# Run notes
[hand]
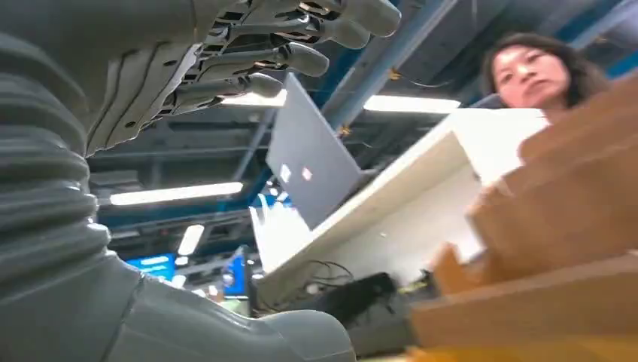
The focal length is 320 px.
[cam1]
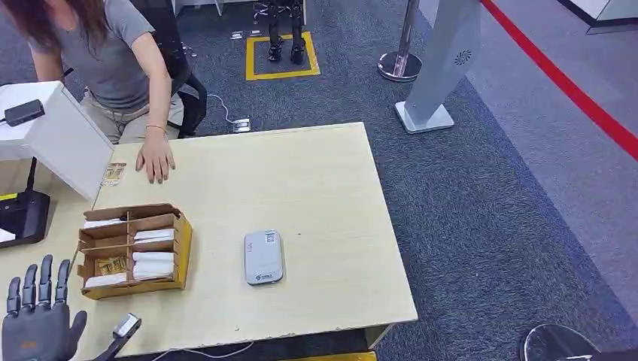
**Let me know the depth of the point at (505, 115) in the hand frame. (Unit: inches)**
around 15.6 inches

